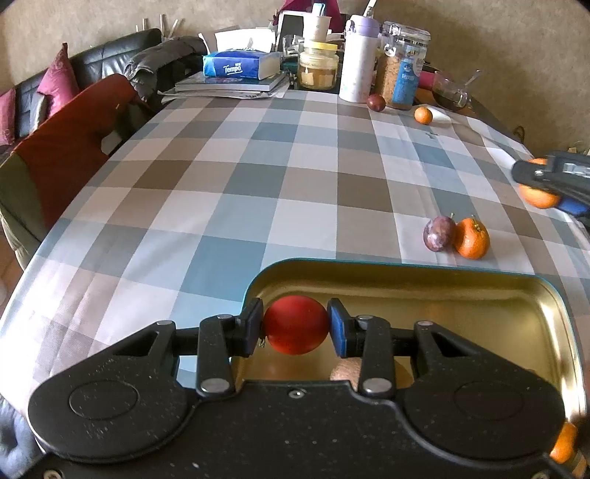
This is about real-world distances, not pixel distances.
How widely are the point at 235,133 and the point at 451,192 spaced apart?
32.2cm

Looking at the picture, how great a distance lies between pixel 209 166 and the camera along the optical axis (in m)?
0.33

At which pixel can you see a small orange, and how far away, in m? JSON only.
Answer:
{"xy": [423, 115], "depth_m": 0.454}

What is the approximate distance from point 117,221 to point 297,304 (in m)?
0.24

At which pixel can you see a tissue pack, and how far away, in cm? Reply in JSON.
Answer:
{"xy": [240, 66], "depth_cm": 51.1}

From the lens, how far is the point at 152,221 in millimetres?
259

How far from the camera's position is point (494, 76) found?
1175mm

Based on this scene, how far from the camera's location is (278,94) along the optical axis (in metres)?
0.51

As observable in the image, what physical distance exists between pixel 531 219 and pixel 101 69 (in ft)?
7.03

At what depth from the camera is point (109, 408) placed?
0.04 metres

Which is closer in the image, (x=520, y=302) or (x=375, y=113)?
(x=520, y=302)

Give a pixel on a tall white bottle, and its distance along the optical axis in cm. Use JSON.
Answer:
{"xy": [360, 63], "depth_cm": 44.3}

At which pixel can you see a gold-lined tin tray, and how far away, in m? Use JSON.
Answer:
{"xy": [479, 295], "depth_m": 0.210}

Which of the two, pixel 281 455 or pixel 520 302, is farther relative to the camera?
pixel 520 302

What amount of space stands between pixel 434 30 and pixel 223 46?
133.0 centimetres

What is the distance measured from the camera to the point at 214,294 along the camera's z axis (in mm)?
211

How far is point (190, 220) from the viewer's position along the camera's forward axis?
264mm

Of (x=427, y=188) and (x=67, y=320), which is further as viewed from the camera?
(x=427, y=188)

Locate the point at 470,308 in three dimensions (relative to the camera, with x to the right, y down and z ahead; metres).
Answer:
(0.155, 0.060, 0.206)

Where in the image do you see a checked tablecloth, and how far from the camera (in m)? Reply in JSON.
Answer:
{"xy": [229, 177], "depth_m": 0.313}

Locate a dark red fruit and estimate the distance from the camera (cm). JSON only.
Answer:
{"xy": [376, 102], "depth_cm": 46.3}

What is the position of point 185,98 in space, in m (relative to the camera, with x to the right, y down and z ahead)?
(-0.241, -0.305, 0.501)

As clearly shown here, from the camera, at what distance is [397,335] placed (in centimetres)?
9.4
